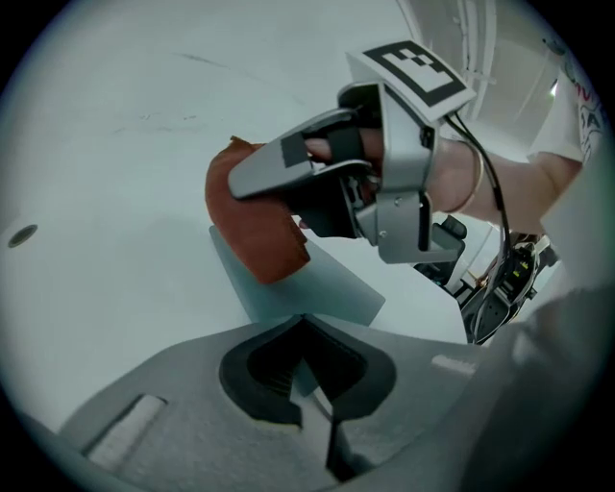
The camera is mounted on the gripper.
**Distance of the spot at <427, 205> from the lens in mm?**
96

**I need to know if the spot at <408, 307> is closer than 360 mm to the camera. True or false?**
true

**What's the z-distance of the spot at <309, 152> from the camera in mm?**
95

**Estimate the distance between the camera and the spot at <354, 140>. In mm, please.**
86

**Tell me how far it is between the spot at <354, 140> and the spot at <275, 182>. In mm, please.**
63

**For the spot at <275, 182> and the spot at <183, 250>, whose distance to the camera is larger?**
spot at <183, 250>

**What depth does the camera see the spot at <286, 123> at in mm?**
335

